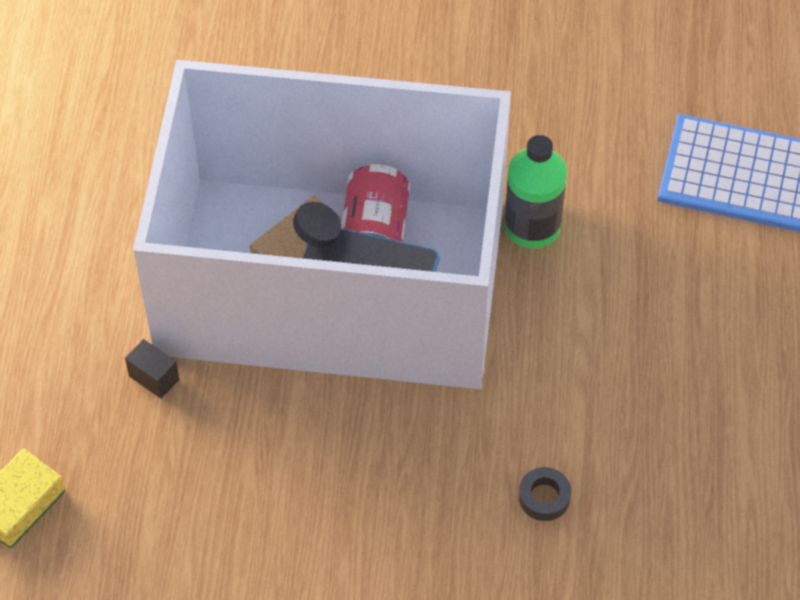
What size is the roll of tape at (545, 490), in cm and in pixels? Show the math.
True size ≈ 6.1 cm
Endpoints: (545, 467), (545, 520)
Apparent size = 520 − 467 = 53 px
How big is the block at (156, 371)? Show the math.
True size ≈ 6.3 cm
Endpoints: (129, 353), (174, 384)
Apparent size = √((174 − 129)² + (384 − 353)²) = 55 px
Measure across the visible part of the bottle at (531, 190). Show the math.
True size ≈ 6.6 cm
Endpoints: (507, 189), (564, 193)
Apparent size = √((564 − 507)² + (193 − 189)²) = 57 px
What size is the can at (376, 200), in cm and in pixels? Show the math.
True size ≈ 7.2 cm
Endpoints: (346, 195), (407, 205)
Apparent size = √((407 − 346)² + (205 − 195)²) = 62 px
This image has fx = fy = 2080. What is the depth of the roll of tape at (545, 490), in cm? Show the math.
Depth = focal length × true size ÷ apparent size = 2080 × 6.1 ÷ 53 = 239.4 cm
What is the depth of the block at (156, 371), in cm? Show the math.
Depth = focal length × true size ÷ apparent size = 2080 × 6.3 ÷ 55 = 238.3 cm
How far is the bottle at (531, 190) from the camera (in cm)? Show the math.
Depth = focal length × true size ÷ apparent size = 2080 × 6.6 ÷ 57 = 240.8 cm
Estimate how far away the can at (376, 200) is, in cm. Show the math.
Depth = focal length × true size ÷ apparent size = 2080 × 7.2 ÷ 62 = 241.5 cm
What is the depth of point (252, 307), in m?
2.29
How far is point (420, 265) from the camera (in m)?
2.33
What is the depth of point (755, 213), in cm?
249.0
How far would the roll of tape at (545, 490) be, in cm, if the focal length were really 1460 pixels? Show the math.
Depth = focal length × true size ÷ apparent size = 1460 × 6.1 ÷ 53 = 168.0 cm
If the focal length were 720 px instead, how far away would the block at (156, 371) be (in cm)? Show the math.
Depth = focal length × true size ÷ apparent size = 720 × 6.3 ÷ 55 = 82.5 cm
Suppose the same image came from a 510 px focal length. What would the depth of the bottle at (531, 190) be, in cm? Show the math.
Depth = focal length × true size ÷ apparent size = 510 × 6.6 ÷ 57 = 59.1 cm
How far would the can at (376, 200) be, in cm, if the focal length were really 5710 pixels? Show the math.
Depth = focal length × true size ÷ apparent size = 5710 × 7.2 ÷ 62 = 663.1 cm
